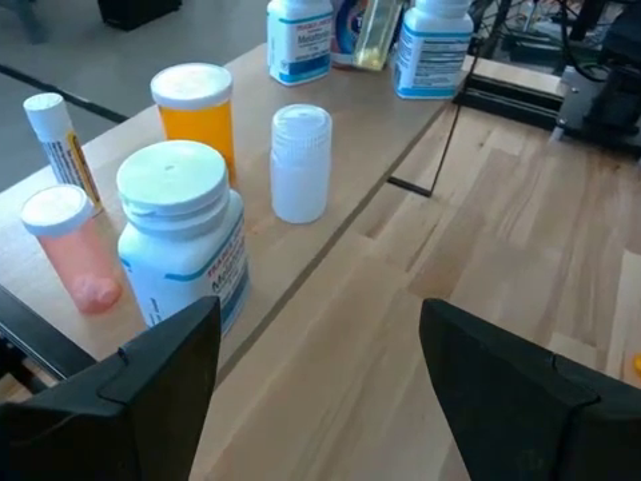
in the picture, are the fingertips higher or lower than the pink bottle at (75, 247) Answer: lower
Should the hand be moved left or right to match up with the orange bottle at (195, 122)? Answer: left
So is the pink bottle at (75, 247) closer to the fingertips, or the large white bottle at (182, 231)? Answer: the large white bottle
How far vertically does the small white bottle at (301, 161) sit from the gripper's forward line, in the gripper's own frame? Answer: up by 19 millimeters
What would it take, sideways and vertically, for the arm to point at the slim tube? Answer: left by 129 millimeters, then up by 31 millimeters
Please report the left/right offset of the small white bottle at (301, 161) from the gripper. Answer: left by 5 millimeters
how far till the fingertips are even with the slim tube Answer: approx. 128 millimeters
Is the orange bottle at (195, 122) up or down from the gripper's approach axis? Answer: up
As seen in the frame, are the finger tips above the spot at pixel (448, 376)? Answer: yes
